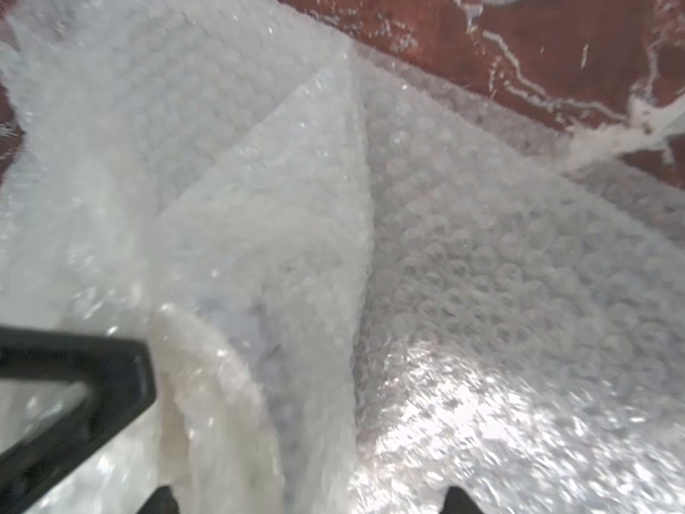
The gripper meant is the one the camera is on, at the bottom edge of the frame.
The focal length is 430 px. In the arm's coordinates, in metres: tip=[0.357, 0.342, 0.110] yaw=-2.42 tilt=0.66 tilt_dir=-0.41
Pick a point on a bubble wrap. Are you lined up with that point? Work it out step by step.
Bubble wrap: pixel (498, 416)
Spot straight below the gripper: (376, 420)
Error right in the picture ≈ 0.048 m
Error up in the picture ≈ 0.004 m
Picture right, in the arm's axes = (cos(yaw), sin(yaw)) = (cos(-2.42), sin(-2.42)) = (-0.751, -0.661)
Picture up, in the arm's axes = (-sin(yaw), cos(yaw)) = (0.661, -0.751)
Move = error right · picture right + error up · picture up = 0.048 · (-0.751, -0.661) + 0.004 · (0.661, -0.751) = (-0.033, -0.035) m
Goal = tip + move = (0.357, 0.342) + (-0.033, -0.035) = (0.324, 0.307) m
Distance to move = √((-0.033)² + (-0.035)²) = 0.048 m
Lined up (within 0.02 m)? 0.048 ≥ 0.02, so no
